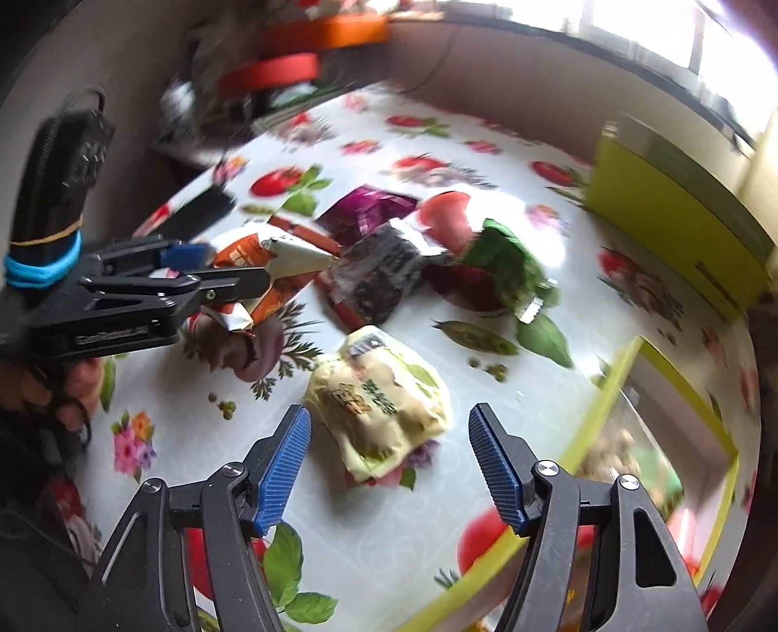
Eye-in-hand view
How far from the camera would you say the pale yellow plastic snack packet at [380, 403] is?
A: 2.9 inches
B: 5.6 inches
B
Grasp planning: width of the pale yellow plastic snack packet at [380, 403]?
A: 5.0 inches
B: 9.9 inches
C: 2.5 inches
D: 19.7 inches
C
